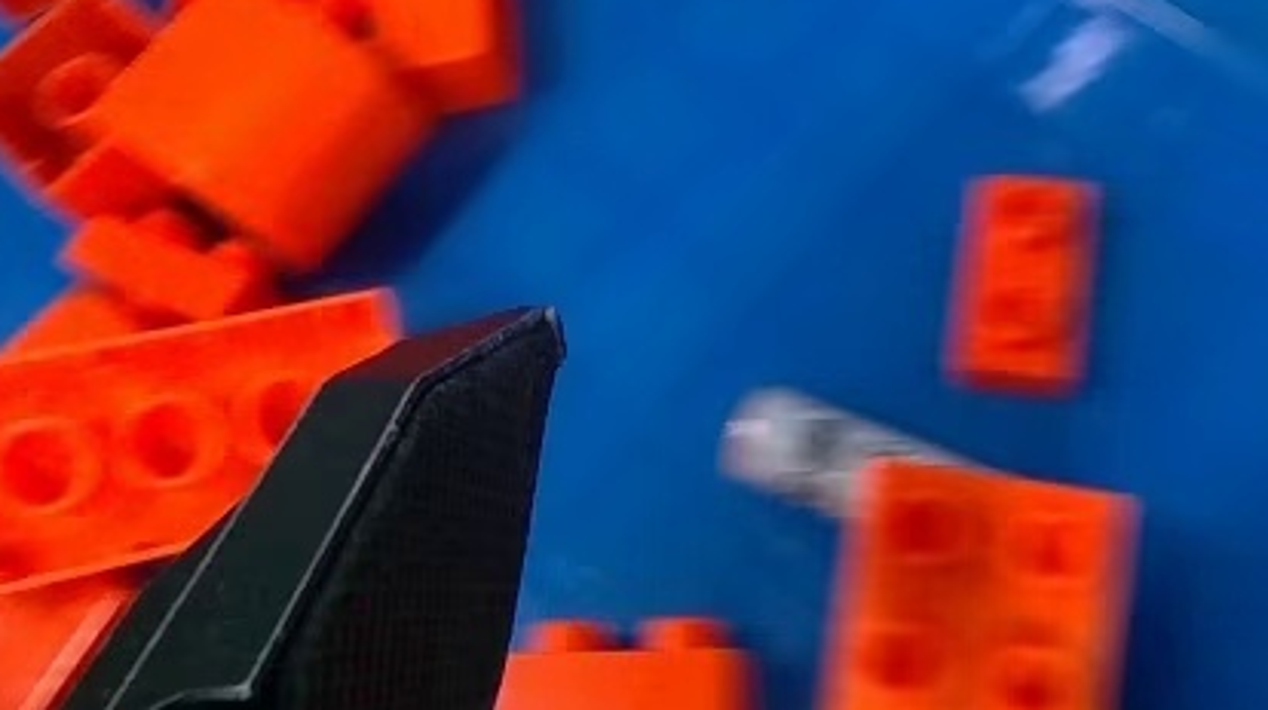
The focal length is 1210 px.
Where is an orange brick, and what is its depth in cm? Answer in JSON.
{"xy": [1018, 325], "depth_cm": 17.0}
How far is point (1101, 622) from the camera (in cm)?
13.8
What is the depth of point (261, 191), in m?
0.176
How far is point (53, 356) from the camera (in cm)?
16.1
